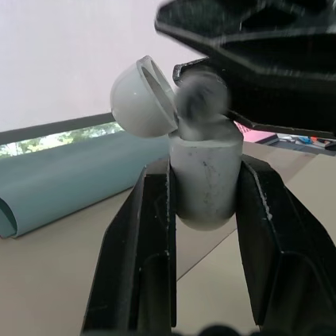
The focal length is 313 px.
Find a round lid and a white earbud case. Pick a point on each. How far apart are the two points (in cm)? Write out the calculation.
Round lid: pixel (139, 98), depth ~ 7.4 cm
White earbud case: pixel (201, 190), depth ~ 8.0 cm
Difference across the image ~ 2.7 cm
Depth difference = 8.0 - 7.4 = 0.6 cm
Total distance = sqrt(difference across the image**2 + depth difference**2) = sqrt(2.7**2 + 0.6**2) = 2.8 cm
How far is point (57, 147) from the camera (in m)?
0.516
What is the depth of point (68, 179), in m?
0.409
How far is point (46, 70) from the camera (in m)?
0.729
